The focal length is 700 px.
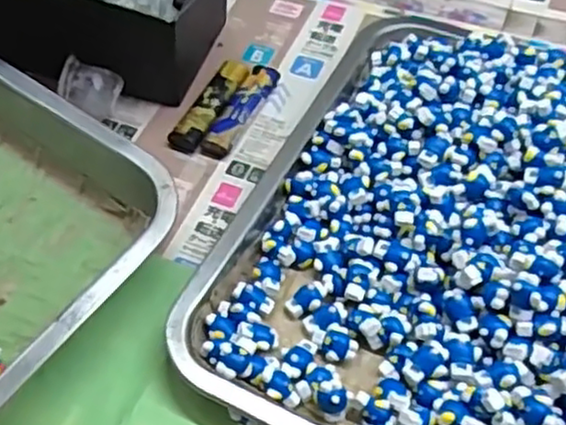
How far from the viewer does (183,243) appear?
0.406 metres

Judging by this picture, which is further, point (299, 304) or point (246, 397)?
point (299, 304)

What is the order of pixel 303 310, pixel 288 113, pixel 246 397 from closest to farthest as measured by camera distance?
pixel 246 397, pixel 303 310, pixel 288 113

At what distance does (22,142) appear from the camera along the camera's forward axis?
0.426 metres

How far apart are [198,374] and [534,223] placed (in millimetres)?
189

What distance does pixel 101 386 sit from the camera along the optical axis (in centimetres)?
34.1

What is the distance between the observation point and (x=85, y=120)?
39.8 cm

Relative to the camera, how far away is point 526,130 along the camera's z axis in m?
0.416

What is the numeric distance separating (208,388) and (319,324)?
7.0 centimetres

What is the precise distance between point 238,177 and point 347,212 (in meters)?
0.076

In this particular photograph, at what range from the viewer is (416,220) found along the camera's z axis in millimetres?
388

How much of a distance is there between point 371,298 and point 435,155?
0.091m

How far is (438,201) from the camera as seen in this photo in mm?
400

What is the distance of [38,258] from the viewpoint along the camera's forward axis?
38.9 centimetres

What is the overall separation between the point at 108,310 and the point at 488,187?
214 millimetres

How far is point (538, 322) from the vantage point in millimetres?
348

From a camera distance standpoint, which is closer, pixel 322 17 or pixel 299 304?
pixel 299 304

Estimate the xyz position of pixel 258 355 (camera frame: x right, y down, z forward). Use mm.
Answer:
(-13, 70, 345)

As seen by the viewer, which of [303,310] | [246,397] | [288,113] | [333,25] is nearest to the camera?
[246,397]

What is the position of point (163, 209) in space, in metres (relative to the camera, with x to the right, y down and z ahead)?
(-0.064, -0.002, 0.367)

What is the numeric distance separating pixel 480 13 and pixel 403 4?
0.175 feet

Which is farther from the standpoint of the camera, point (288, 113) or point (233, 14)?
point (233, 14)

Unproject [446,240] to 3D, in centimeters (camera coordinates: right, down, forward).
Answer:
(8.3, 1.6, 38.9)
